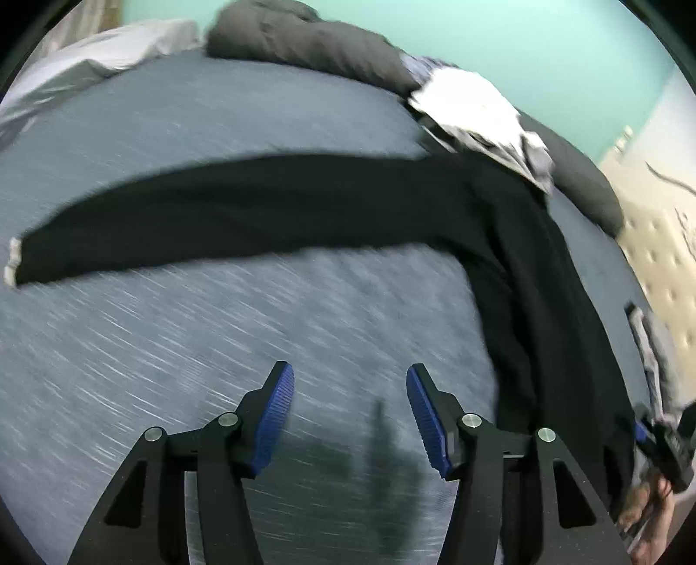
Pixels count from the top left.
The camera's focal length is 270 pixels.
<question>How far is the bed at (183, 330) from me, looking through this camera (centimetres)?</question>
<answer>It's 13.7 centimetres away.</answer>
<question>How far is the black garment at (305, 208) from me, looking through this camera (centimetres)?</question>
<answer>It's 20.3 centimetres away.</answer>
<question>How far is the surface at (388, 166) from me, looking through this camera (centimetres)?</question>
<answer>It's 29.1 centimetres away.</answer>
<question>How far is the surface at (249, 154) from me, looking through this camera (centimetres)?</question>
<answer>It's 24.5 centimetres away.</answer>
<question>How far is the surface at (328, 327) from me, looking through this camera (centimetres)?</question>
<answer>It's 17.6 centimetres away.</answer>
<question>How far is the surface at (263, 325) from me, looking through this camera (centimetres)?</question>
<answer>It's 16.0 centimetres away.</answer>
